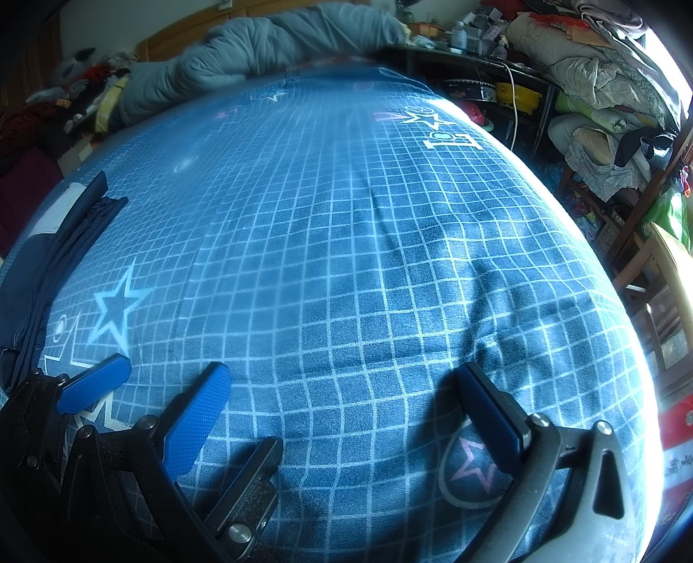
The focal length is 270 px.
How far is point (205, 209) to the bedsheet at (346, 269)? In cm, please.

about 14.9 cm

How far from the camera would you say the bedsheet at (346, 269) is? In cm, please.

about 14.3 cm

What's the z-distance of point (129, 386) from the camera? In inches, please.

about 4.4 in

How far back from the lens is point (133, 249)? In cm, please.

about 18.7 cm

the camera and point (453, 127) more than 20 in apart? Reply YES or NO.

NO

